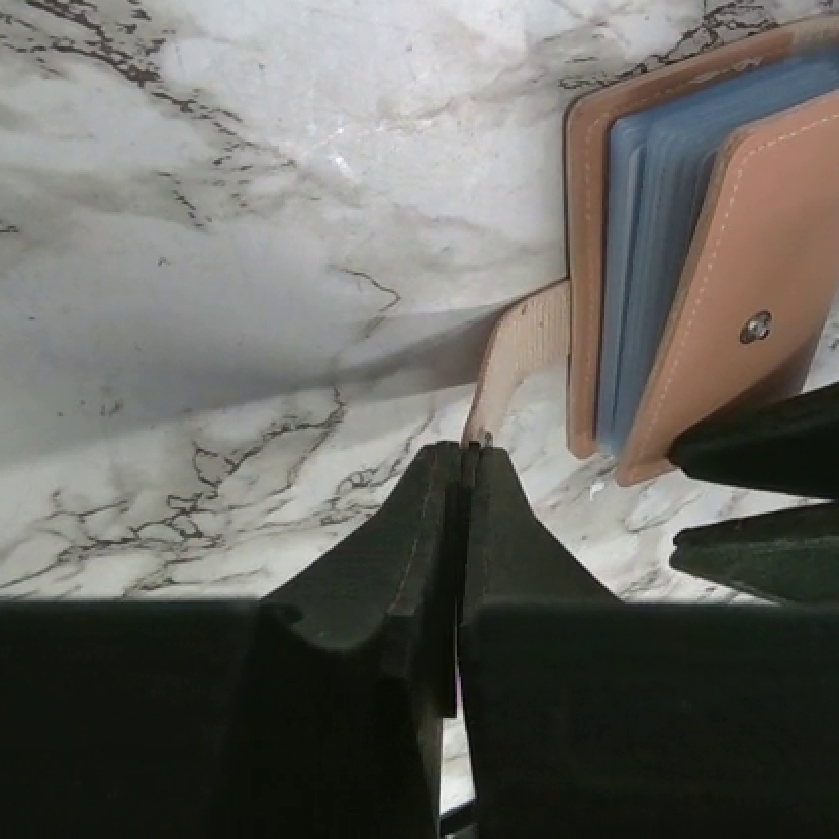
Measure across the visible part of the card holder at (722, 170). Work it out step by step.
True size ≈ 10.5 cm
Edges: (616, 462), (762, 35)
Size in pixels = √((762 − 616)² + (462 − 35)²) = 451 px
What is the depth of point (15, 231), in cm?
11.1
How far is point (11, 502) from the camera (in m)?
0.135
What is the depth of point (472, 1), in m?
0.129
